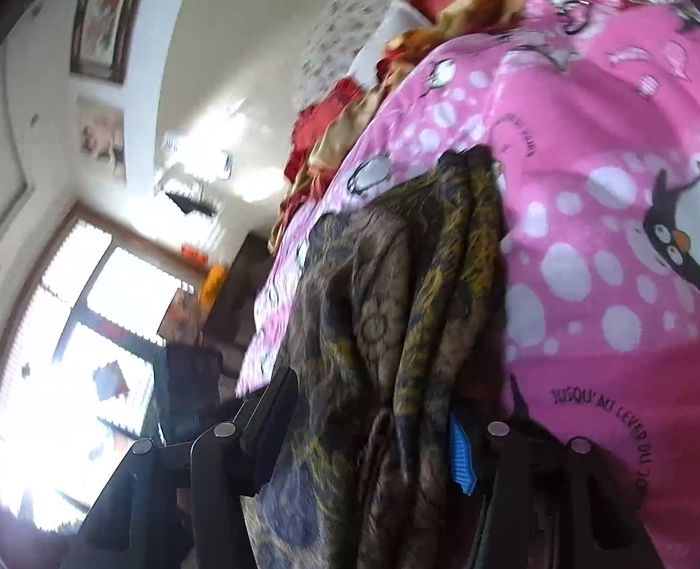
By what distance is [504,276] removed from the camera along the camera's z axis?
10.1cm

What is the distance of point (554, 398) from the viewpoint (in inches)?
2.75

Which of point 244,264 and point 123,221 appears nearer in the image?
point 244,264

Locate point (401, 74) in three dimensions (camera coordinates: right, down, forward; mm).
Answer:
(62, -265, 298)

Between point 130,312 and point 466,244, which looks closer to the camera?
point 466,244

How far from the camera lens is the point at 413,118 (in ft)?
0.675

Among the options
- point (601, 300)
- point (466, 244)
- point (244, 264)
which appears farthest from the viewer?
point (244, 264)

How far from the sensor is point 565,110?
77 millimetres

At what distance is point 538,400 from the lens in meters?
0.075

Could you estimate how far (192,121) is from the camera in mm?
1318

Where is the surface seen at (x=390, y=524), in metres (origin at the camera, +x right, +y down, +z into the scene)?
(0.013, 0.084, 0.078)

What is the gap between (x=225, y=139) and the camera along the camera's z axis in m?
1.406

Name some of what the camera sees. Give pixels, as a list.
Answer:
- pink penguin blanket (624, 368)

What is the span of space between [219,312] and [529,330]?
6.210 feet

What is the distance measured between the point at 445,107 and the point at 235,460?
8.91 inches

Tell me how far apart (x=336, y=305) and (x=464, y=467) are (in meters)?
0.090

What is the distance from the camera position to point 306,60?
0.781 metres

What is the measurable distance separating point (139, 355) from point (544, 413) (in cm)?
268.2
